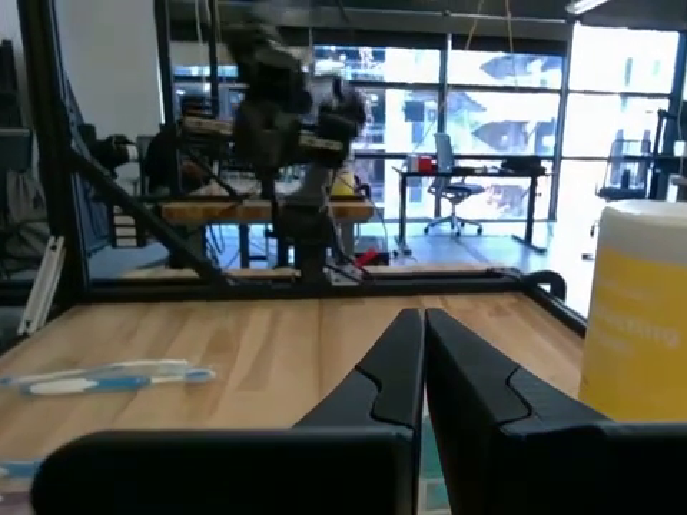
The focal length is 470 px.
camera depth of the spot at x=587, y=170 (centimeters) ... 473.7
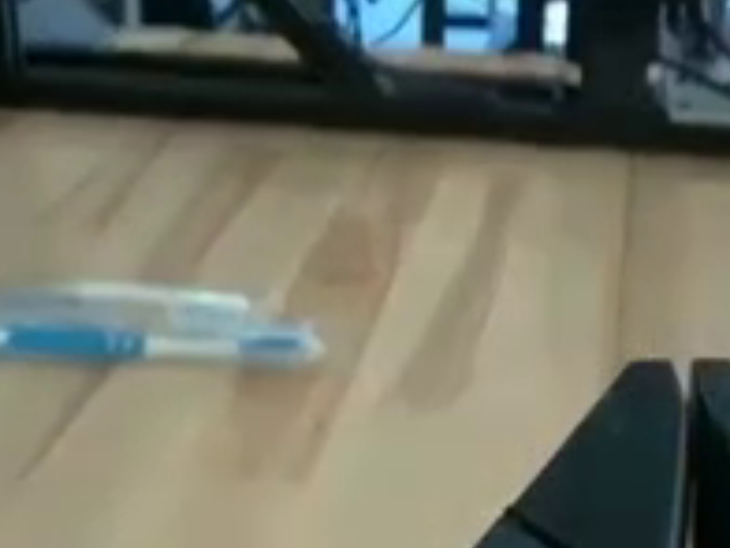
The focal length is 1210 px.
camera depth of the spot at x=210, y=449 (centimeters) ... 42.4
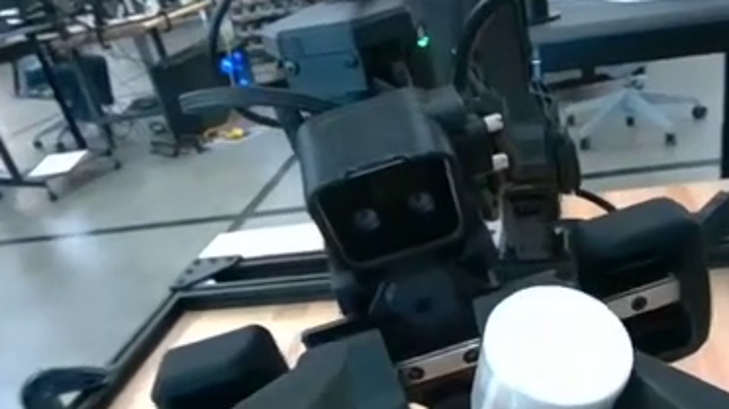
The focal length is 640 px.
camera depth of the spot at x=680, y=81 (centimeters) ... 349.7
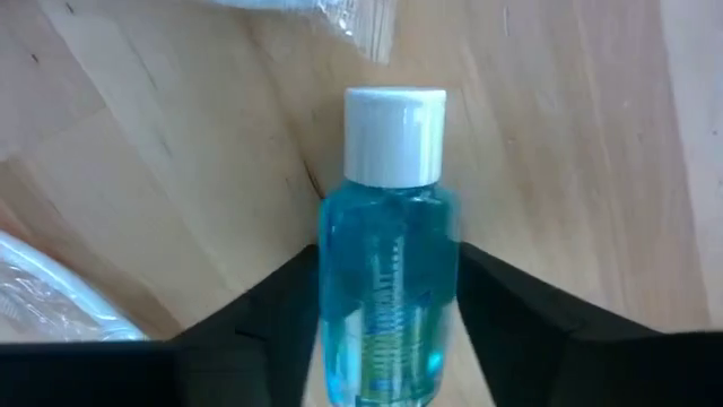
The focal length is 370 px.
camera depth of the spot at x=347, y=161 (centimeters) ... 8.6
